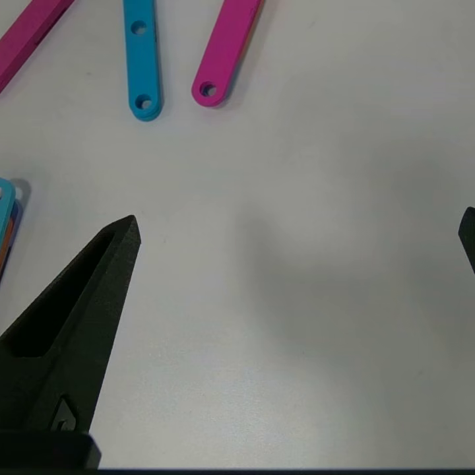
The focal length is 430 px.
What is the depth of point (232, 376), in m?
0.220
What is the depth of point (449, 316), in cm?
21.4
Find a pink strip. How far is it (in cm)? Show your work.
Pixel: (229, 45)
Opposite edges: (208, 44), (241, 56)
Apparent size = sqrt((241 - 208)^2 + (56 - 44)^2) = 35 px
Actual size: about 2.1 cm
Depth = focal length * actual size / apparent size = 430 * 2.1 / 35 = 25.8 cm
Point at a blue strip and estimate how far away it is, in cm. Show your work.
Pixel: (142, 33)
Opposite edges: (126, 61), (158, 59)
Apparent size = sqrt((158 - 126)^2 + (61 - 59)^2) = 32 px
Actual size: about 2.0 cm
Depth = focal length * actual size / apparent size = 430 * 2.0 / 32 = 26.9 cm
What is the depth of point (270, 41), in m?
0.255
